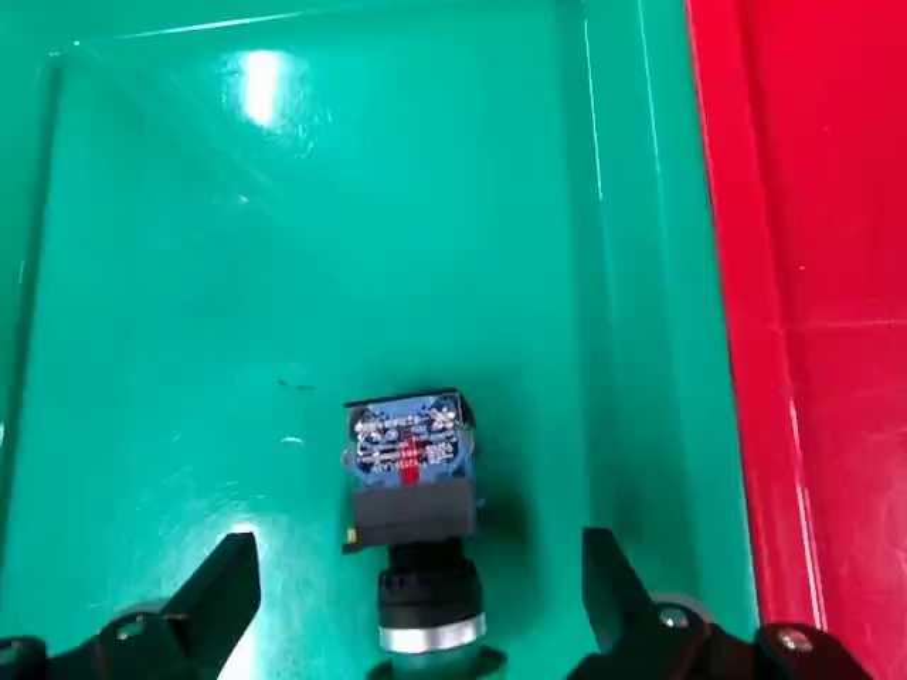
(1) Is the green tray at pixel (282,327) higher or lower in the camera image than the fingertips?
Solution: higher
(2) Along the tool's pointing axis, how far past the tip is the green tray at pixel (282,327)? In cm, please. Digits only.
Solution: 4.3
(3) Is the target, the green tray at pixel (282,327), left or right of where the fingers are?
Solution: left
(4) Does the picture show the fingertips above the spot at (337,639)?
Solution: yes
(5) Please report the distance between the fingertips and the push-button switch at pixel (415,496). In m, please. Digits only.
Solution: 0.016
